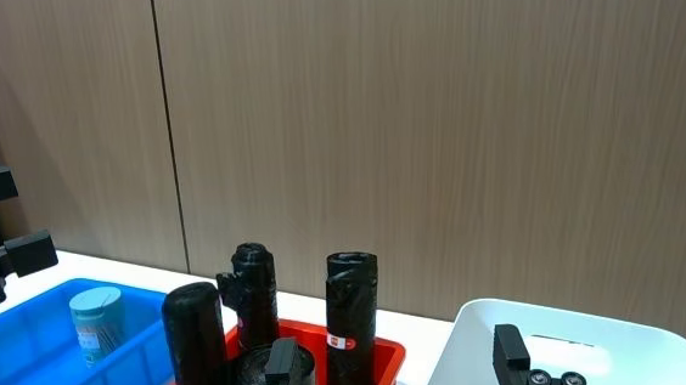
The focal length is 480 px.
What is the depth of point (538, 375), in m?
0.14
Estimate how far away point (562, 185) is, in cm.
53.3
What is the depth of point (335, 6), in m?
0.55
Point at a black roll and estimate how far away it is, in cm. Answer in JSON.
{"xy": [352, 283], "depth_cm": 41.0}
